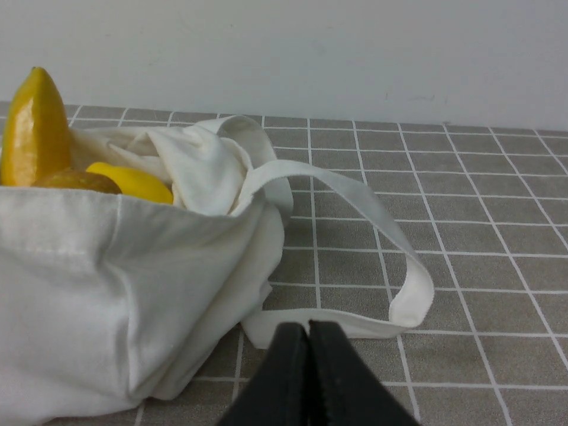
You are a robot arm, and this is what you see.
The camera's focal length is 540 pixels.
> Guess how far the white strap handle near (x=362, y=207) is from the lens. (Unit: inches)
The camera is 11.1 in from the white strap handle near (x=362, y=207).
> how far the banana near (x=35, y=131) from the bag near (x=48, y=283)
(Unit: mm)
Around 121 mm.
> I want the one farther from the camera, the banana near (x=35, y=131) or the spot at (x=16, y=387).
Probably the banana near (x=35, y=131).
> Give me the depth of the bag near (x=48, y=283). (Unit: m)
Depth: 0.227 m.
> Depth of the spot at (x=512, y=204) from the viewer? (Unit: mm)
Looks like 470 mm.
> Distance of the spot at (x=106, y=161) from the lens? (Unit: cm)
Around 34.9 cm.
